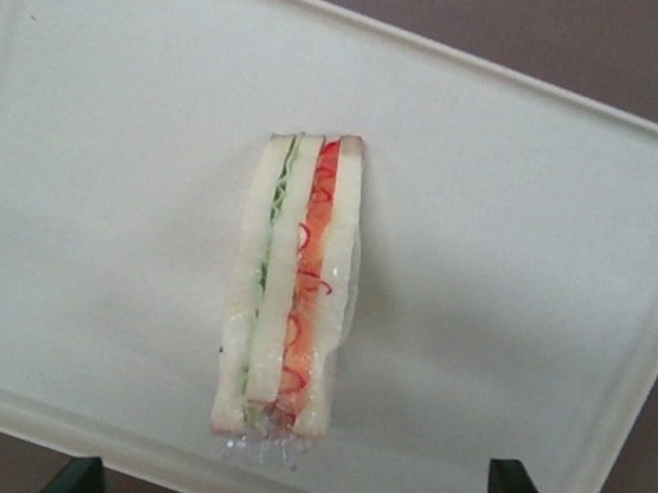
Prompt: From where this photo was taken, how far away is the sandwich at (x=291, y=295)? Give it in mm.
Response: roughly 275 millimetres

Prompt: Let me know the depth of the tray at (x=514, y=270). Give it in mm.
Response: roughly 324 millimetres

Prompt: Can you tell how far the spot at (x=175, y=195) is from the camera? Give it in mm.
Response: roughly 330 millimetres

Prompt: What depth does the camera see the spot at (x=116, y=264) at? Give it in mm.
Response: roughly 339 millimetres

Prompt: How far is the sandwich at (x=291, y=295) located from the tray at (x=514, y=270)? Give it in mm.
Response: roughly 120 millimetres

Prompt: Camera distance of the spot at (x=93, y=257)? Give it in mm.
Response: roughly 340 millimetres

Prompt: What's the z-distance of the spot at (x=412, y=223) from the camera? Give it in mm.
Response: roughly 323 millimetres

